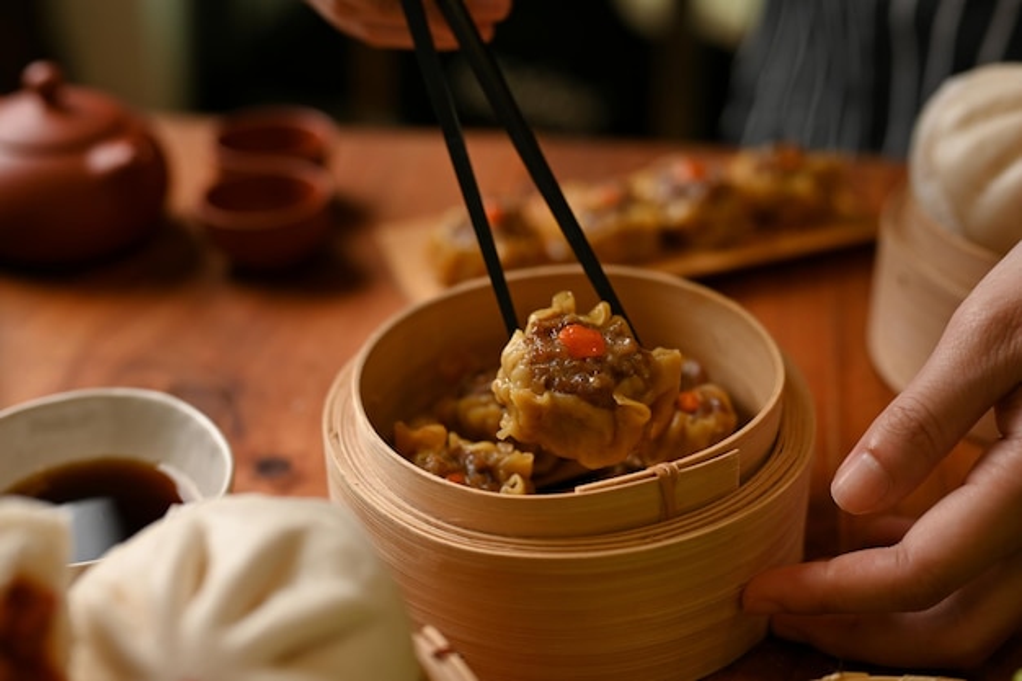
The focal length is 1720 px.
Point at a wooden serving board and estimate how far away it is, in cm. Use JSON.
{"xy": [679, 262], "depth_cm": 70.9}
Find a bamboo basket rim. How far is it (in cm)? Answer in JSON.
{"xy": [609, 539], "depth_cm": 46.6}
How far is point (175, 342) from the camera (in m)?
0.674
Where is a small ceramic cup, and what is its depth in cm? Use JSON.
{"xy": [268, 213], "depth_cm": 75.1}
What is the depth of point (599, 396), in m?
0.485
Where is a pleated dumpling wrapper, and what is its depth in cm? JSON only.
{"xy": [585, 384], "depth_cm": 48.5}
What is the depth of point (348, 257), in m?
0.740
